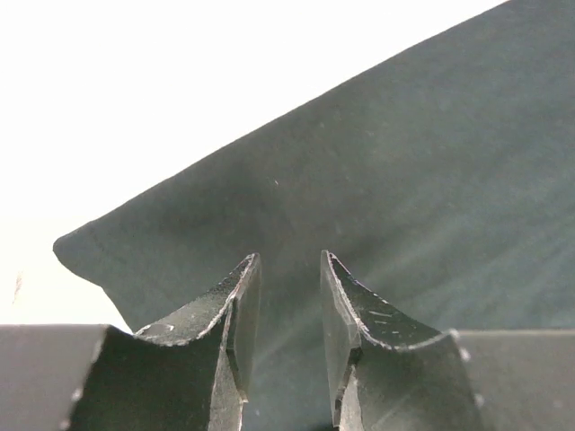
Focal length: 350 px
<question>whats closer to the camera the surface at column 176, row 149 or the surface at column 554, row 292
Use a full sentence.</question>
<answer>Between the surface at column 554, row 292 and the surface at column 176, row 149, the nearer to the camera turns out to be the surface at column 176, row 149.</answer>
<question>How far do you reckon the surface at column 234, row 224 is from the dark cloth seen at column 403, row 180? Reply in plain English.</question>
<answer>Straight-line distance, the surface at column 234, row 224 to the dark cloth seen at column 403, row 180: 8.9 centimeters.</answer>
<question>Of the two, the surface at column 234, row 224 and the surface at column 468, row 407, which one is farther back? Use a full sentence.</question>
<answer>Comparing the surface at column 234, row 224 with the surface at column 468, row 407, the object at greater depth is the surface at column 234, row 224.</answer>
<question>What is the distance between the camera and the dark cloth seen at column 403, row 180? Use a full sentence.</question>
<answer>Looking through the camera, the dark cloth seen at column 403, row 180 is about 17.9 centimeters away.</answer>
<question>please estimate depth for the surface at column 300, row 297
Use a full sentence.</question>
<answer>The depth of the surface at column 300, row 297 is 19.6 centimeters.</answer>
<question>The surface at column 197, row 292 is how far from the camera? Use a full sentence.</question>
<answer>Looking through the camera, the surface at column 197, row 292 is about 18.8 centimeters away.</answer>
